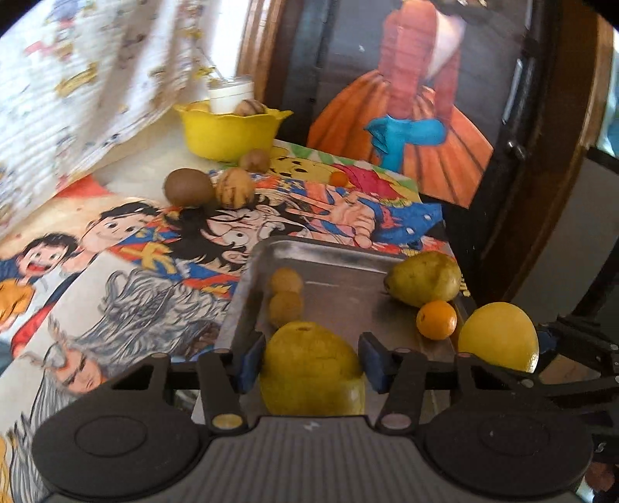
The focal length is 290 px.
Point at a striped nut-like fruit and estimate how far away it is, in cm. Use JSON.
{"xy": [235, 187], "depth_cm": 32.0}
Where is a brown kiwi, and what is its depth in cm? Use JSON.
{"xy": [188, 187], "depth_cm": 30.2}
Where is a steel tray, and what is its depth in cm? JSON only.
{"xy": [337, 271], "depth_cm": 27.8}
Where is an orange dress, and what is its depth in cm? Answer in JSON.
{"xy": [406, 116], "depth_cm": 73.8}
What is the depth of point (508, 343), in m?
0.13
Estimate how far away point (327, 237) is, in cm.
33.1
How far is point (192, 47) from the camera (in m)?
0.38
